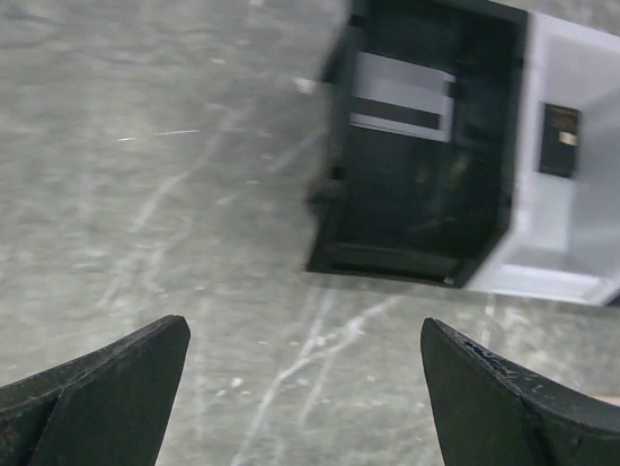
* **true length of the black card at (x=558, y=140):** 6 cm
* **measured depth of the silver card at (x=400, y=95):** 34 cm
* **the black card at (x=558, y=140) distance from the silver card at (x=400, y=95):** 14 cm
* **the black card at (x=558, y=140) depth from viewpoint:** 37 cm
